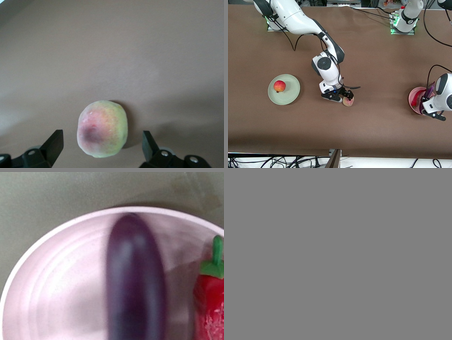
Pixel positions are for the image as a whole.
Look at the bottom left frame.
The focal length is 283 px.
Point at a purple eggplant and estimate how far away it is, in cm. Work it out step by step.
Pixel: (132, 322)
Endpoints: (106, 325), (165, 327)
Apparent span = sqrt((165 - 106)^2 + (327 - 325)^2) = 59 px
True span ≈ 4.0 cm
Distance = focal length * true span / apparent span = 283 * 4.0 / 59 = 19.2 cm
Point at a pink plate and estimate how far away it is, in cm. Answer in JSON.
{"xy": [55, 306], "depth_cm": 20.9}
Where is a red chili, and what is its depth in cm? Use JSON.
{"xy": [216, 322], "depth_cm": 18.0}
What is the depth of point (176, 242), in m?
0.184
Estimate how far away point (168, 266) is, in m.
0.191
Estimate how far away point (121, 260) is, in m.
0.174
